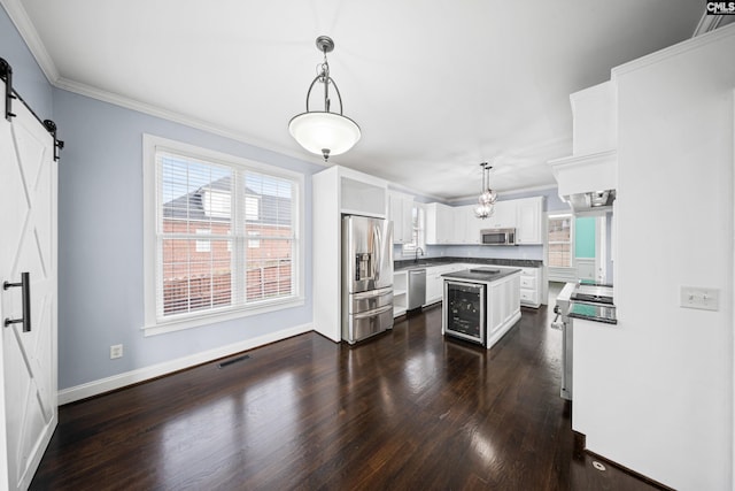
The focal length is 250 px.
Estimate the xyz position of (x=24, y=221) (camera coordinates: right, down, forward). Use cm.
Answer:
(-207, -15, 149)

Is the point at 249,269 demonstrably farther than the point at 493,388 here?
Yes

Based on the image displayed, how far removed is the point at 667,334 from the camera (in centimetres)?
139

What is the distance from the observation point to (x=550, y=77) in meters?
2.02

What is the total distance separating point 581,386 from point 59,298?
411 cm

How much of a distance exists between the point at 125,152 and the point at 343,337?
3223 mm

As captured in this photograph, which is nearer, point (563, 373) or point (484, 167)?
point (563, 373)

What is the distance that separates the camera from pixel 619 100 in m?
1.53

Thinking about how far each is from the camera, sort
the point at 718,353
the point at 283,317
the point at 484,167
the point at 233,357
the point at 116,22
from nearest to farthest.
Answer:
1. the point at 718,353
2. the point at 116,22
3. the point at 233,357
4. the point at 283,317
5. the point at 484,167

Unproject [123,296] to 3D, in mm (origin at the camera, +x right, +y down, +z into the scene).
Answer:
(-2345, 485, 2369)

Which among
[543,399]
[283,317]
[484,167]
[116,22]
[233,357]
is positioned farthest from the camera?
[484,167]

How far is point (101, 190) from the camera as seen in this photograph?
2258mm

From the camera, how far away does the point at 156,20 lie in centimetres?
154

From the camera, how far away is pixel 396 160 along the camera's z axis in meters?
4.10

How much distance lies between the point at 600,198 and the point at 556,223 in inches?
272

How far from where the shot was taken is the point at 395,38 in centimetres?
164

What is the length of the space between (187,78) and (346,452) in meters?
3.16

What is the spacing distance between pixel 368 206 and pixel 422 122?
1.57 m

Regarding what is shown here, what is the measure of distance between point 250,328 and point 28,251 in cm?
211

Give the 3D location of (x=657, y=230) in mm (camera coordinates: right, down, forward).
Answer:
(1676, -86, 1425)

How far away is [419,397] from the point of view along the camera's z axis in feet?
7.45

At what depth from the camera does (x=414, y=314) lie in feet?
16.3

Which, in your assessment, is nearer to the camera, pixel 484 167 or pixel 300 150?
pixel 300 150
